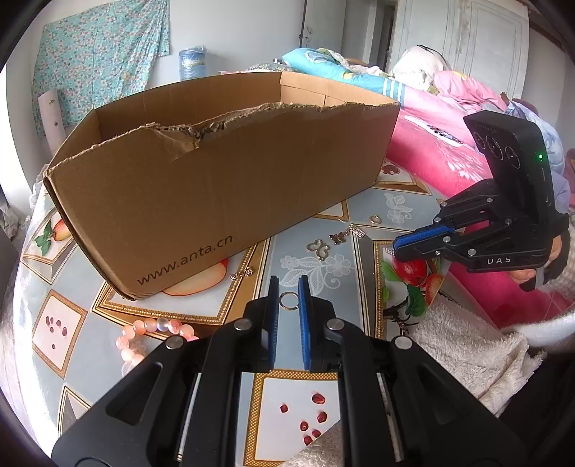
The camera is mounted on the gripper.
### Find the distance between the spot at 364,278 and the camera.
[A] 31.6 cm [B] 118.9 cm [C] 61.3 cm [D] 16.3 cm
[D] 16.3 cm

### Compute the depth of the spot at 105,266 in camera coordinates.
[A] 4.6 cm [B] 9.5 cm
[B] 9.5 cm

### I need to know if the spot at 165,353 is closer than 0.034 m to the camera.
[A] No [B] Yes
[A] No

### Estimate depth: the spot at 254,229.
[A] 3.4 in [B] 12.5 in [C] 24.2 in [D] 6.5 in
[D] 6.5 in

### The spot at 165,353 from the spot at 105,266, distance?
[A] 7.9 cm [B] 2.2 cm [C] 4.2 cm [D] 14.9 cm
[A] 7.9 cm

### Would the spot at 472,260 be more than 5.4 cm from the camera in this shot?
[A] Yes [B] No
[A] Yes

